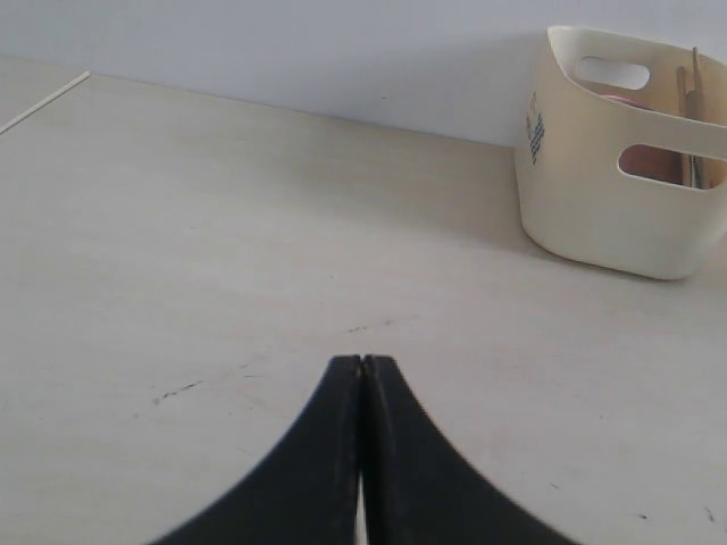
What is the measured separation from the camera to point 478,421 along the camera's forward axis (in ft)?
1.096

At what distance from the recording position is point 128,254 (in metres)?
0.415

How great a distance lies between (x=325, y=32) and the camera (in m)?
0.618

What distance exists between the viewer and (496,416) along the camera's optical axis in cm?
33.9

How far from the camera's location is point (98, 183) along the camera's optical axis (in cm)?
48.7

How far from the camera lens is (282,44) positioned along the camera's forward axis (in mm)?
631

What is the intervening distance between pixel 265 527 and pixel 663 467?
33.9 cm

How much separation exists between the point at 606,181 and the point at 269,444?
31.2 centimetres

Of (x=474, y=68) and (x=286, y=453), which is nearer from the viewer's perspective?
(x=286, y=453)

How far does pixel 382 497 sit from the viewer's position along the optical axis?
7.2cm

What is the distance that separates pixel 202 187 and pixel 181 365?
0.685ft

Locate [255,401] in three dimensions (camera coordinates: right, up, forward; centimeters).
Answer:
(-6.1, -8.9, 32.4)

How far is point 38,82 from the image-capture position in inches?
24.92

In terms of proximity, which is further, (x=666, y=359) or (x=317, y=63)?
(x=317, y=63)

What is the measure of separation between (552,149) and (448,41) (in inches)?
8.39

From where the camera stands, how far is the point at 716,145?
39.7cm

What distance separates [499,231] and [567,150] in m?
0.099

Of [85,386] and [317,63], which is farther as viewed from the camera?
[317,63]

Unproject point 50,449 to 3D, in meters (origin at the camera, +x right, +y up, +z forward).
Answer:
(-0.157, -0.102, 0.285)

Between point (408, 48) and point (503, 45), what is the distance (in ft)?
0.336

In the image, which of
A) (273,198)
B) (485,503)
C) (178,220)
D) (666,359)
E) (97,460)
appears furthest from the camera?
(273,198)

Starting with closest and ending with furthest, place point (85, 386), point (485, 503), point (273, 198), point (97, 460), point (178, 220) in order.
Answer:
point (485, 503) < point (97, 460) < point (85, 386) < point (178, 220) < point (273, 198)

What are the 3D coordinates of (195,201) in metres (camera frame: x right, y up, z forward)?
(-0.143, 0.040, 0.484)
